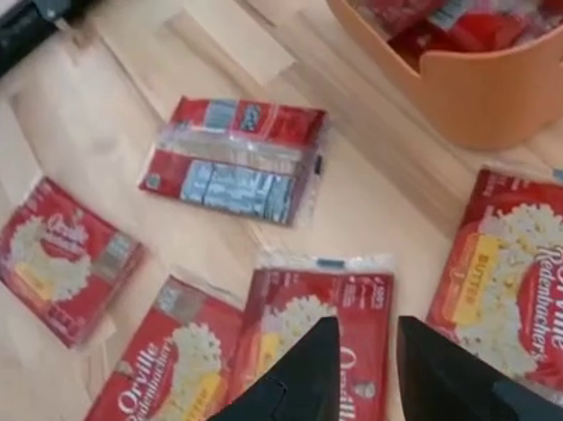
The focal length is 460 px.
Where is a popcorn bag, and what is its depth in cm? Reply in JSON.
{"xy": [62, 258], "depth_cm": 41.0}
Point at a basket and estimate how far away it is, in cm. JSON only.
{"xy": [490, 96], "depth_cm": 26.4}
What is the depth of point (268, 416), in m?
0.06
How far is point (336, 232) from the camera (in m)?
0.35
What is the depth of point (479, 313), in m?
0.29
